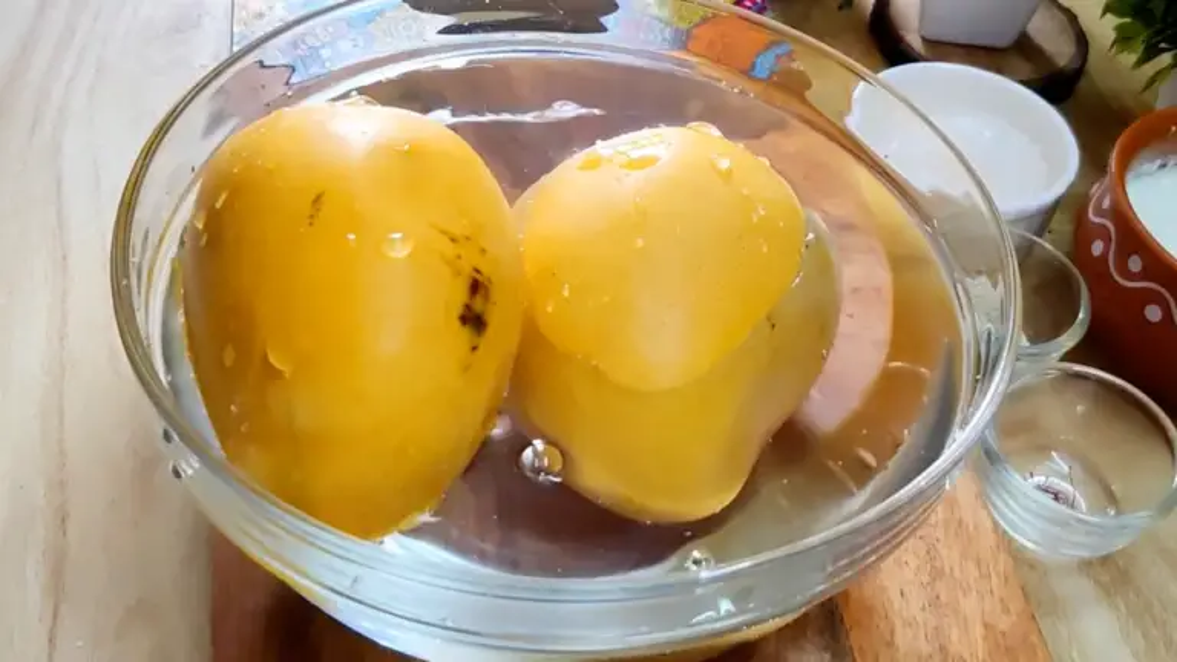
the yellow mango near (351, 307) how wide approximately 79 mm
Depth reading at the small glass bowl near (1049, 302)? approximately 638 mm
